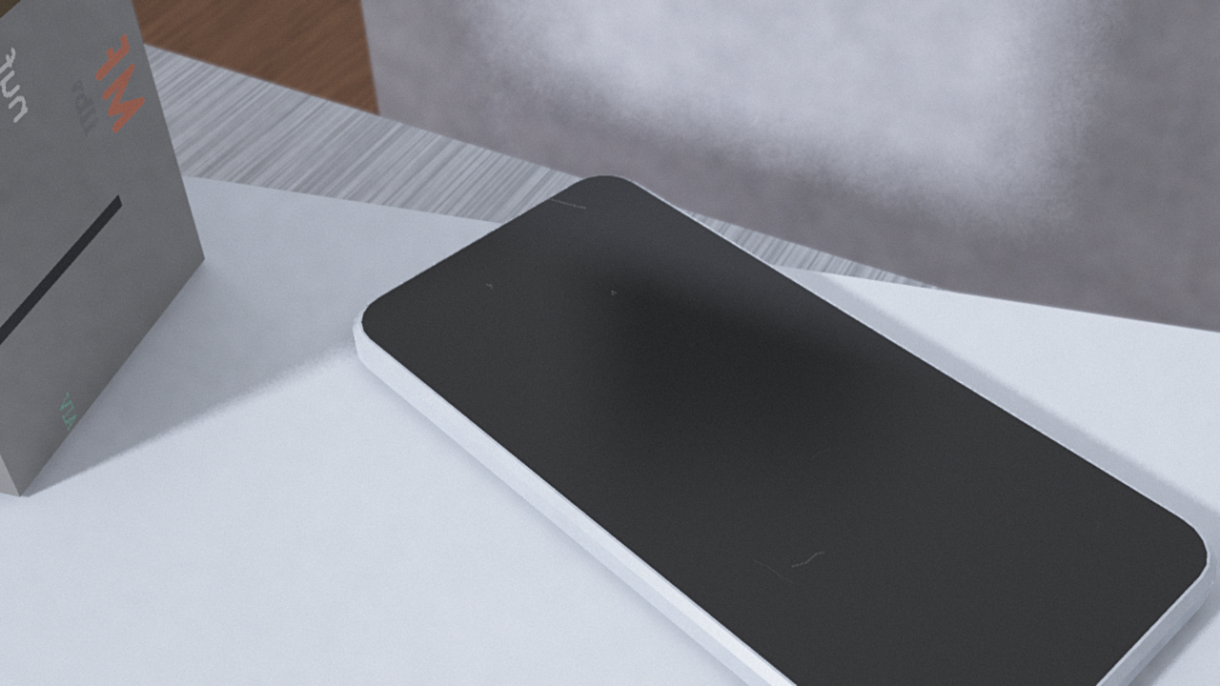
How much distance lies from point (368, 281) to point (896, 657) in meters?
0.144

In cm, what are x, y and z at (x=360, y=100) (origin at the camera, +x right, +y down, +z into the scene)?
(-27.8, -27.1, 163.0)

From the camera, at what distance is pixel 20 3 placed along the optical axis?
0.248 metres

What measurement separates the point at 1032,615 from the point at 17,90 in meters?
0.193

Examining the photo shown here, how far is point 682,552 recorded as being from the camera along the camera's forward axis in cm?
25.0

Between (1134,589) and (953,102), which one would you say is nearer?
(1134,589)

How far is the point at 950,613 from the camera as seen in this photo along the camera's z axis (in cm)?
23.9

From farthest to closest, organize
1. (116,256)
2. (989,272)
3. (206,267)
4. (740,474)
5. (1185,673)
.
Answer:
1. (989,272)
2. (206,267)
3. (116,256)
4. (740,474)
5. (1185,673)

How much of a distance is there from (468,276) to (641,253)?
0.037 metres

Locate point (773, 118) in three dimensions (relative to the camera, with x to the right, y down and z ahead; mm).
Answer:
(80, -109, 711)

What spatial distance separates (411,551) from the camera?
0.861 ft

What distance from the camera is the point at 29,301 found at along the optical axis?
0.265 m

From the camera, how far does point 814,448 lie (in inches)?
10.49

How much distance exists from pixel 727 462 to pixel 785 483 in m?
0.011

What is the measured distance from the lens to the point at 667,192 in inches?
30.60

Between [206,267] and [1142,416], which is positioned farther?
[206,267]

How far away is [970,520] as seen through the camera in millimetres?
253

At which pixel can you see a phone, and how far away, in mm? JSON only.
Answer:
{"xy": [778, 459], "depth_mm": 265}
